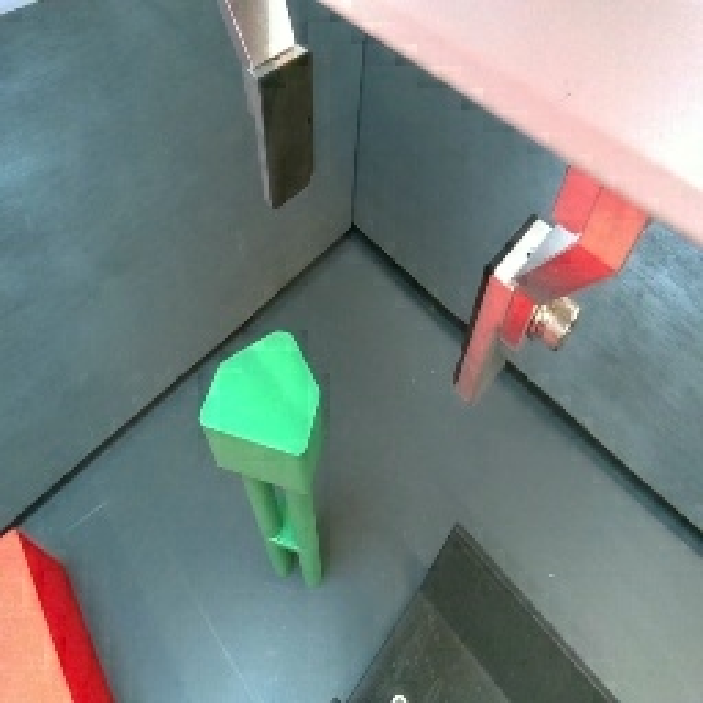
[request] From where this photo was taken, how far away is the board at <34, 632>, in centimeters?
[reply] 21
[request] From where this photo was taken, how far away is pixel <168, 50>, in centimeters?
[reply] 32
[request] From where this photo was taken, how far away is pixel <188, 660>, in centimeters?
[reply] 25
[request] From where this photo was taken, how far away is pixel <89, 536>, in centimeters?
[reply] 28
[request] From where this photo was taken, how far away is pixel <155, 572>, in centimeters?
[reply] 27
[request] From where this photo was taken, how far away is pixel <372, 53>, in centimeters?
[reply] 35
